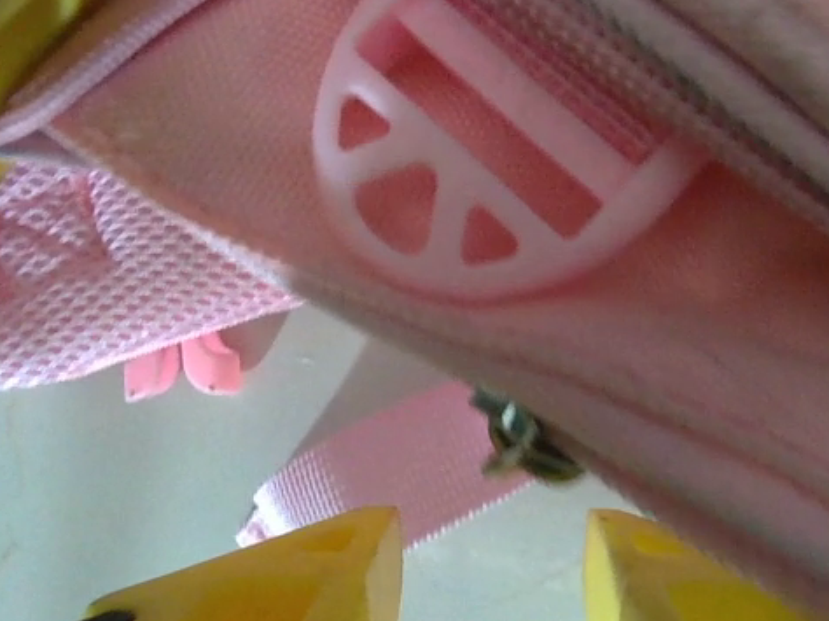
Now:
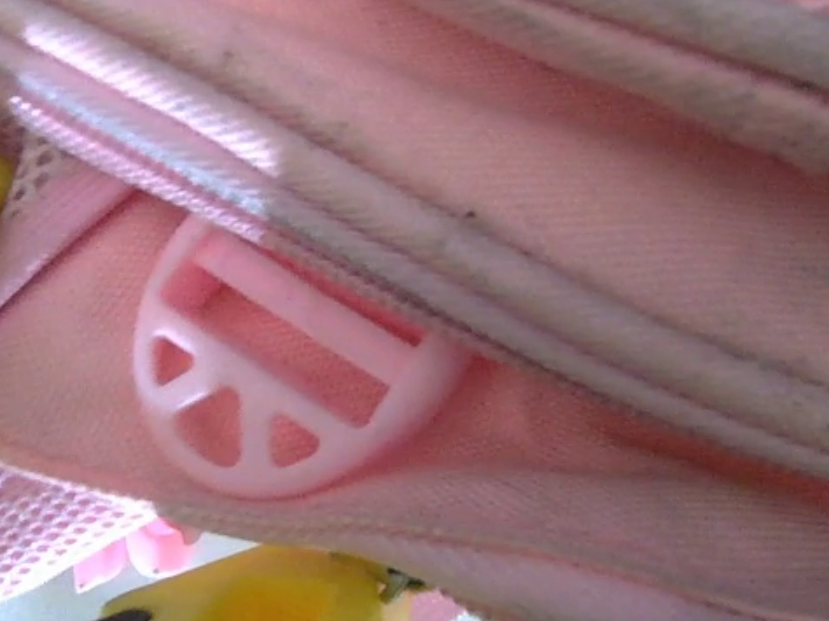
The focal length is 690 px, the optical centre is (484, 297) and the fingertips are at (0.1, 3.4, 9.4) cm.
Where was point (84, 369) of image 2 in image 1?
[254, 117]
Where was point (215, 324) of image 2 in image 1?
[415, 93]
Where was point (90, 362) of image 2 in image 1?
[261, 110]
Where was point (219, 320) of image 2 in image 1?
[418, 90]
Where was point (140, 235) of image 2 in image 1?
out of view
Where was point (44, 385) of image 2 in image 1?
[207, 126]
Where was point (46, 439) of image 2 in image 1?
[202, 187]
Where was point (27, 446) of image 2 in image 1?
[181, 191]
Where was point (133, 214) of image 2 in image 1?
out of view
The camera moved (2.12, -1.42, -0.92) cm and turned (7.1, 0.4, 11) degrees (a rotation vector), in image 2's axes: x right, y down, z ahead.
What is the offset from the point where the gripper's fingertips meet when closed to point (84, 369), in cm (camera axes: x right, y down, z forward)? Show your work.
Match in image 1: (254, 117)
Lens distortion: small
Without the rotation = (254, 117) rotated by (-7.1, -0.4, -11) degrees = (232, 251)
Disparity in x = 232 - 84 = 148 px
Pixels from centre = 232 - 484 = -252 px
Depth = (focal length · move right - pixels from centre · move ahead) / disparity = (690 · 2.12 - (-252) · (-0.92)) / 148 = (1462.8 - 231.84) / 148 = 1230.96 / 148 = 8.3 cm
Right of the camera = (x - centre x) · depth / focal length = (84 - 484) · 8.3 / 690 = -4.8 cm
Down from the camera = (y - centre y) · depth / focal length = (369 - 297) · 8.3 / 690 = 0.9 cm
From the fingertips = (right, down, depth) - fingertips = (-4.8, 0.9, 8.3) - (0.1, 3.4, 9.4) = (-4.9, -2.5, -1.1) cm
If I closed now, would that point be between the fingertips? no
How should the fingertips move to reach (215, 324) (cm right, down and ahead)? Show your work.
Match in image 1: (415, 93)
Lens distortion: small
Without the rotation = (415, 93) rotated by (-7.1, -0.4, -11) degrees = (383, 199)
Disparity in x = 383 - 215 = 168 px
Pixels from centre = 383 - 484 = -101 px
Depth = (focal length · move right - pixels from centre · move ahead) / disparity = (690 · 2.12 - (-101) · (-0.92)) / 168 = (1462.8 - 92.92) / 168 = 1369.88 / 168 = 8.2 cm
Right of the camera = (x - centre x) · depth / focal length = (215 - 484) · 8.2 / 690 = -3.2 cm
Down from the camera = (y - centre y) · depth / focal length = (324 - 297) · 8.2 / 690 = 0.3 cm
From the fingertips = (right, down, depth) - fingertips = (-3.2, 0.3, 8.2) - (0.1, 3.4, 9.4) = (-3.3, -3.1, -1.2) cm
If I closed now, would that point be between the fingertips? no
